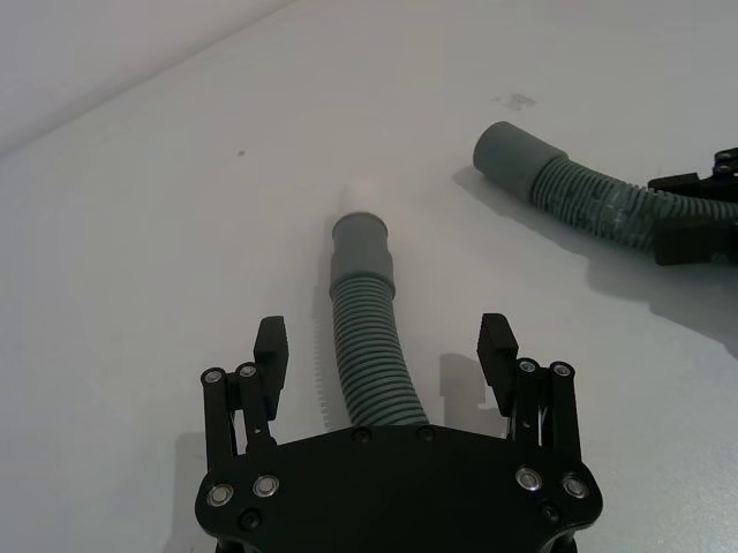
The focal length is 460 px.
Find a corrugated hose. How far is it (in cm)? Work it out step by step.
Pixel: (373, 357)
Opposite edges: (334, 330), (395, 317)
Span in pixels = sqrt((395 - 334)^2 + (330 - 317)^2) = 62 px
True span: about 2.0 cm
Distance from the camera = focal length * true span / span in pixels = 460 * 2.0 / 62 = 14.8 cm
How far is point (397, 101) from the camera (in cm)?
28.7
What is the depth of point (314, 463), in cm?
9.4
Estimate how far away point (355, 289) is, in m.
0.15
